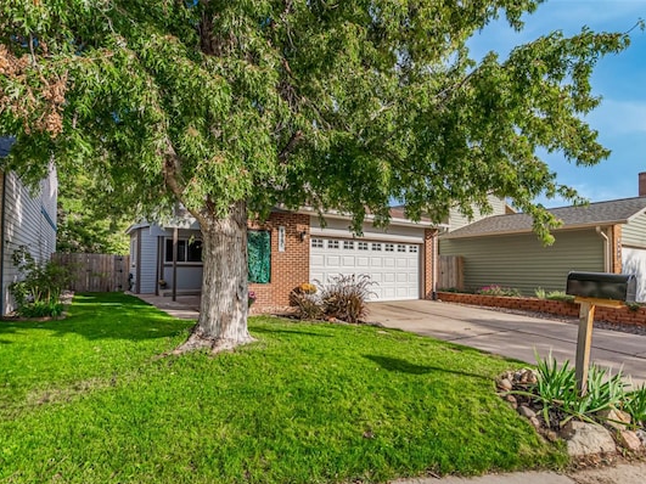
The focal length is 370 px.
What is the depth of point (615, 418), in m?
3.494
